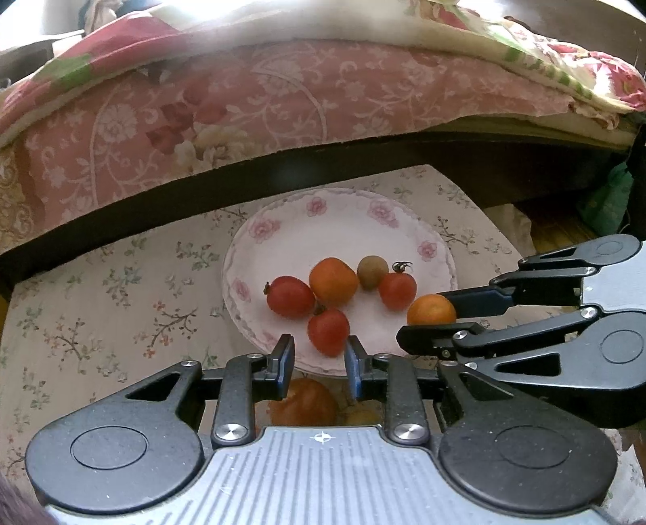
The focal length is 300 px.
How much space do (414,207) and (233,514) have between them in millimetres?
331

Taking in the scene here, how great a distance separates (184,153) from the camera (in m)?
0.253

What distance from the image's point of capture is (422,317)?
168mm

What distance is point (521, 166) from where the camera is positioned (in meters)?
0.461

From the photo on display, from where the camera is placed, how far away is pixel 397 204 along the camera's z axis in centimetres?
27.3

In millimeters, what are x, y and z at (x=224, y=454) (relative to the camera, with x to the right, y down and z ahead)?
(-19, 35, 48)

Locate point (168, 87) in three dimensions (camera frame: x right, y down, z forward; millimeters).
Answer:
(-143, -172, 216)

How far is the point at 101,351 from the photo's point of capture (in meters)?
0.203

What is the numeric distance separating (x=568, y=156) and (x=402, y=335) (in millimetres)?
716

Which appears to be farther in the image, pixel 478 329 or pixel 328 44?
pixel 328 44

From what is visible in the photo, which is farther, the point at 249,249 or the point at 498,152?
the point at 498,152

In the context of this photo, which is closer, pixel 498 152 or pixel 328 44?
pixel 328 44

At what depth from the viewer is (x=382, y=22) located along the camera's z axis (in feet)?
0.798

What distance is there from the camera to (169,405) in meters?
0.065

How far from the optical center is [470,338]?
125mm

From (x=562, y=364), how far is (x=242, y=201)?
0.314 m

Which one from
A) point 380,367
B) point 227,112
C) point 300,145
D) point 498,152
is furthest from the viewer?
point 498,152

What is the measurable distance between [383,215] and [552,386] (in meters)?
0.229

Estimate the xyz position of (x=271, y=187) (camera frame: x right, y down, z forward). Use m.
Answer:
(-0.055, -0.092, 0.318)

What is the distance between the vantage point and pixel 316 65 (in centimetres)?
25.5

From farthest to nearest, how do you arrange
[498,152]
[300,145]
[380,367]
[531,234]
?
[531,234] → [498,152] → [300,145] → [380,367]

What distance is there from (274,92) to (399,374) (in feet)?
0.901
